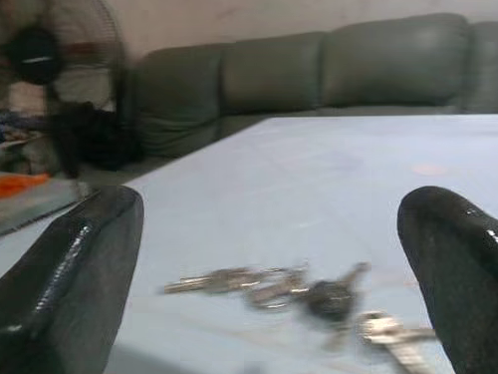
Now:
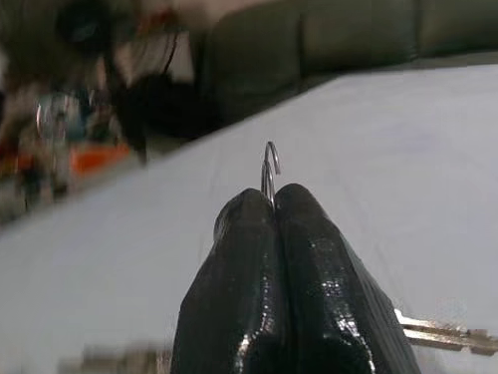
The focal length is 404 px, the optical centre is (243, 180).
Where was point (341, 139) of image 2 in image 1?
[291, 160]
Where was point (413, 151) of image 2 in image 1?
[346, 168]
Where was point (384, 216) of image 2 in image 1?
[341, 203]
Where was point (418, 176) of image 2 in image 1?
[354, 182]
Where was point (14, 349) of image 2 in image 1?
hidden
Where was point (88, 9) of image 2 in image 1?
[39, 38]
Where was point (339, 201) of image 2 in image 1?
[307, 196]
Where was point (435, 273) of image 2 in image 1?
[380, 227]
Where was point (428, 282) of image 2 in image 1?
[378, 231]
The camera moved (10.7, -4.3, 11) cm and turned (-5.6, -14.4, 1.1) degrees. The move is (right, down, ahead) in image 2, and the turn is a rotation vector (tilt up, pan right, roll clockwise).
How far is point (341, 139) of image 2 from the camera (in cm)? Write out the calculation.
In image 1: (291, 160)
Lens distortion: small
With the camera's turn undone = (291, 160) rotated by (5.6, 14.4, -1.1) degrees = (400, 115)
Shift in x = 400 - 341 = 59 px
Pixels from centre = 400 - 243 = 157 px
Depth = (focal length * move right - pixels from centre * move ahead) / shift = (404 * 10.7 - 157 * 11) / 59 = (4322.8 - 1727) / 59 = 2595.8 / 59 = 44.0 cm
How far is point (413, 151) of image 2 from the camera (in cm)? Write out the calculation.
In image 1: (346, 168)
Lens distortion: small
With the camera's turn undone = (346, 168) rotated by (5.6, 14.4, -1.1) degrees = (465, 121)
Shift in x = 465 - 413 = 52 px
Pixels from centre = 465 - 243 = 222 px
Depth = (focal length * move right - pixels from centre * move ahead) / shift = (404 * 10.7 - 222 * 11) / 52 = (4322.8 - 2442) / 52 = 1880.8 / 52 = 36.2 cm
